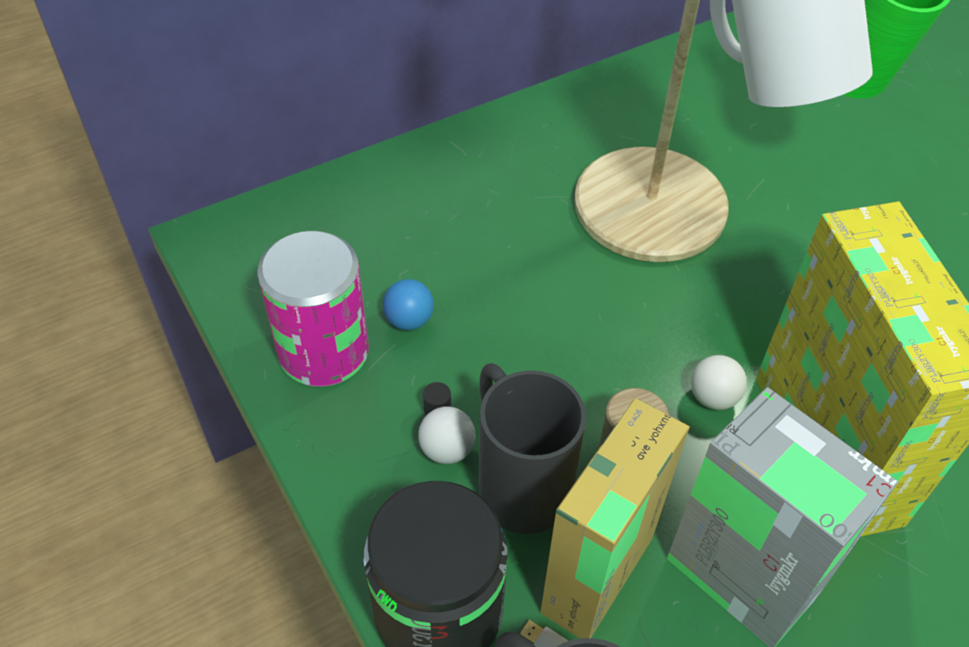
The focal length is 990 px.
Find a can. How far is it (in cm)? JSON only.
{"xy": [315, 307], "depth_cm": 71.5}
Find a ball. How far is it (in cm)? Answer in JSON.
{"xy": [447, 435], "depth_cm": 72.5}
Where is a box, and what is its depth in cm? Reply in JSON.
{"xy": [774, 514], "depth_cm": 57.7}
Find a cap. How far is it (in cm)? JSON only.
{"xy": [436, 397], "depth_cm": 76.4}
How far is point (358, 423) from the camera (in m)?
0.78
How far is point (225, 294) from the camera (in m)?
0.86
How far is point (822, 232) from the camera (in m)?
0.66
